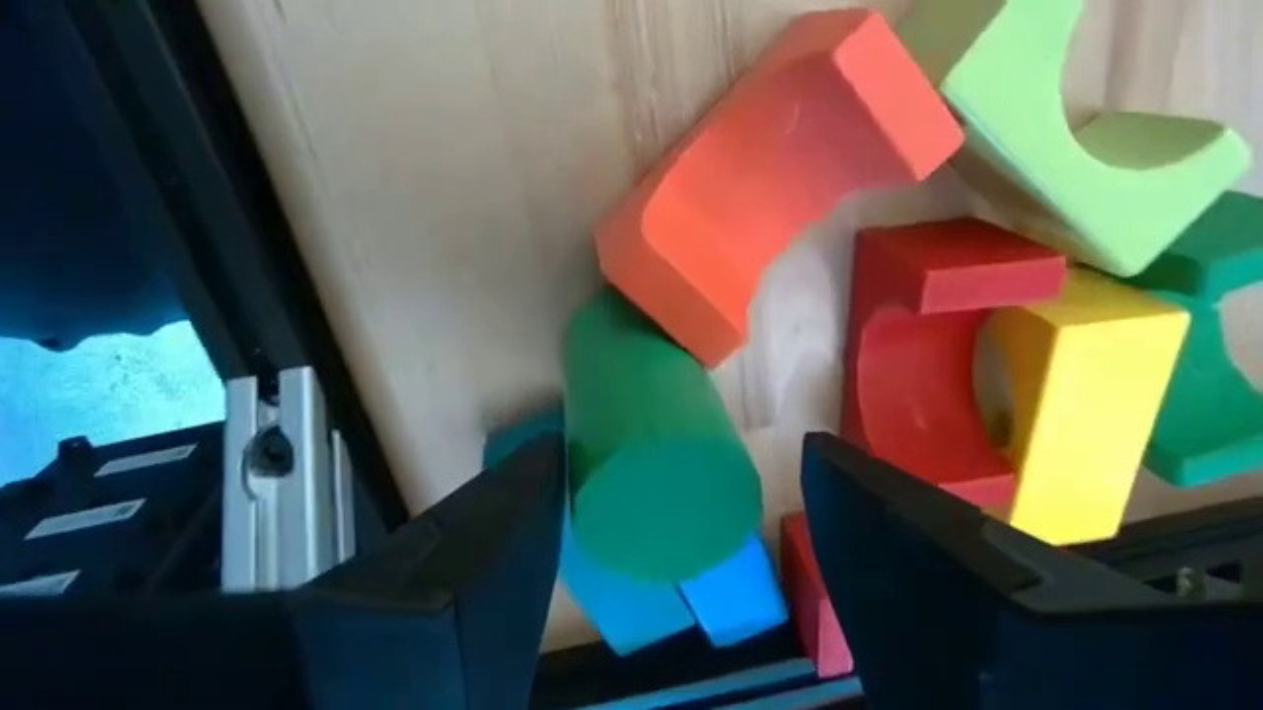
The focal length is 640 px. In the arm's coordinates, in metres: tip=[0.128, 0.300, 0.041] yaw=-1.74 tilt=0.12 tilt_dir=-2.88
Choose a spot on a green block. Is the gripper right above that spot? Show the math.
Green block: at (664, 476)
Where the gripper would land: (692, 462)
Error right in the picture: about -0.007 m
Error up in the picture: about 0.009 m, ignoring height (the point only appears below the landing spot because of the viewpoint)
Picture right, in the arm's axes = (cos(yaw), sin(yaw)) = (cos(-1.74), sin(-1.74)) = (-0.168, -0.986)
Picture up, in the arm's axes = (-sin(yaw), cos(yaw)) = (0.986, -0.168)
Move = error right * picture right + error up * picture up = -0.007 * (-0.168, -0.986) + 0.009 * (0.986, -0.168) = (0.010, 0.005) m
New position = tip + move = (0.128, 0.300) + (0.010, 0.005) = (0.138, 0.305) m
Length of the move = sqrt(0.010^2 + 0.005^2) = 0.011 m
Lined up (within 0.02 m)? 0.011 < 0.02, so yes
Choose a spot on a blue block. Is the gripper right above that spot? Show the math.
Blue block: at (735, 598)
Where the gripper would land: (692, 462)
Error right in the picture: about 0.018 m
Error up in the picture: about -0.067 m
Picture right, in the arm's axes = (cos(yaw), sin(yaw)) = (cos(-1.74), sin(-1.74)) = (-0.168, -0.986)
Picture up, in the arm's axes = (-sin(yaw), cos(yaw)) = (0.986, -0.168)
Move = error right * picture right + error up * picture up = 0.018 * (-0.168, -0.986) + (-0.067) * (0.986, -0.168) = (-0.069, -0.006) m
New position = tip + move = (0.128, 0.300) + (-0.069, -0.006) = (0.059, 0.294) m
Length of the move = sqrt((-0.069)^2 + (-0.006)^2) = 0.069 m
Lined up (within 0.02 m)? 0.069 >= 0.02, so no
